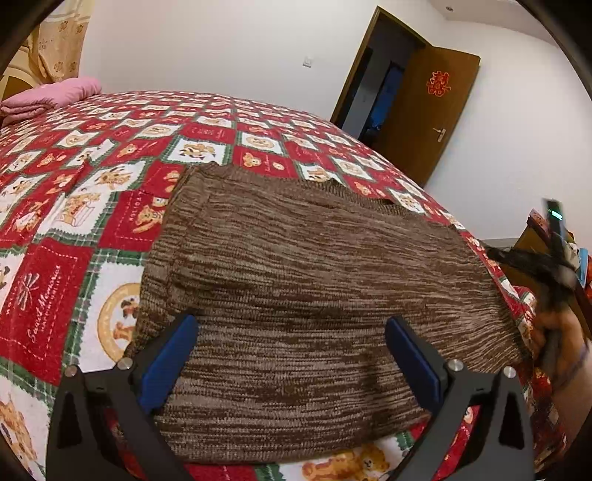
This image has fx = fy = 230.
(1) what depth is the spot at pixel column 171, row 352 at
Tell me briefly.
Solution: Along the camera's viewing axis, the spot at pixel column 171, row 352 is 7.0cm out.
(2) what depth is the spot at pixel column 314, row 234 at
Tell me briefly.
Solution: Along the camera's viewing axis, the spot at pixel column 314, row 234 is 17.6cm out.
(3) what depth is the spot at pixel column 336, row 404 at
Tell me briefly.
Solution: Along the camera's viewing axis, the spot at pixel column 336, row 404 is 9.1cm out.
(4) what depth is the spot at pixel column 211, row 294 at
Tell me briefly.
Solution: Along the camera's viewing axis, the spot at pixel column 211, row 294 is 10.8cm out.
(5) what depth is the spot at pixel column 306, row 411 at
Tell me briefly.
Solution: Along the camera's viewing axis, the spot at pixel column 306, row 411 is 8.4cm out.
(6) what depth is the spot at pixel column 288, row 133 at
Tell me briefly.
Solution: Along the camera's viewing axis, the spot at pixel column 288, row 133 is 45.9cm out.
